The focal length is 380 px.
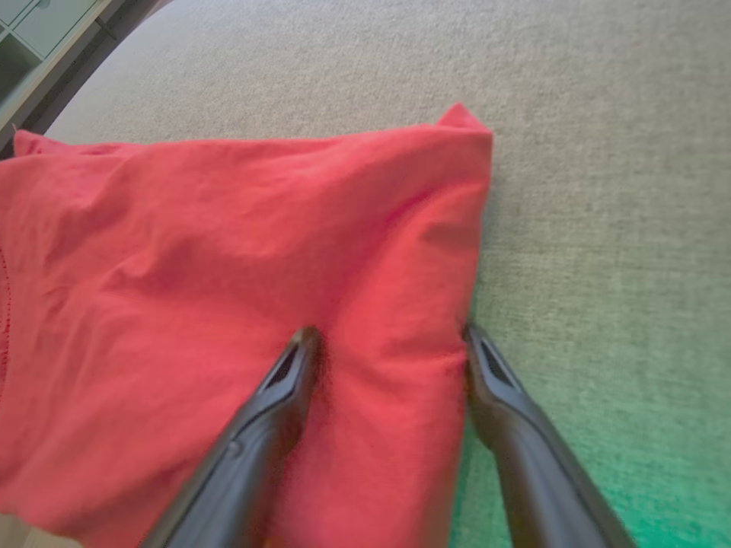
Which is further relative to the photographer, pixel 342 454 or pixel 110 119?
pixel 110 119

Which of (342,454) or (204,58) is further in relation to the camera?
(204,58)

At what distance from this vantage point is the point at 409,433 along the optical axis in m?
0.078

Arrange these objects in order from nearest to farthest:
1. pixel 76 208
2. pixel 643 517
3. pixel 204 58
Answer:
pixel 643 517, pixel 76 208, pixel 204 58

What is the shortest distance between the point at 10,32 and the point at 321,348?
89.74 inches

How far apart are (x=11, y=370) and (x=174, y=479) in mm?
107

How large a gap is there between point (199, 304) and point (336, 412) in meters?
0.051

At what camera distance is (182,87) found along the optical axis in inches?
9.43

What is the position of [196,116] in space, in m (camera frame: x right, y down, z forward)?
(-0.090, -0.083, 0.210)

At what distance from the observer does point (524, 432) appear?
0.068 metres

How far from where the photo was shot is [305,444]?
3.54 inches

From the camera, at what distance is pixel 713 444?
6.5 cm

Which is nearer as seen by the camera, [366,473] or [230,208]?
[366,473]

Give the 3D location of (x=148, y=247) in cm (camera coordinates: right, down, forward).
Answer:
(-6.4, -0.8, 11.5)

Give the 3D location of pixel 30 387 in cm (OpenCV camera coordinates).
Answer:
(-12.1, 4.1, 13.4)

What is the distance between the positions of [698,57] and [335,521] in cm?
14.5

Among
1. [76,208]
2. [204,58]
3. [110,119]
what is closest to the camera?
[76,208]

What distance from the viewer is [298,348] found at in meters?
0.096

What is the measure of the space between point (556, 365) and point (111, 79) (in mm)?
412

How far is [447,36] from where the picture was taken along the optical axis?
14.2cm

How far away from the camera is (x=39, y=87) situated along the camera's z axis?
169.8 cm

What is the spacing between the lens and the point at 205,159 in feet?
0.387

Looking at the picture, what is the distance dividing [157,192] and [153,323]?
0.131 feet
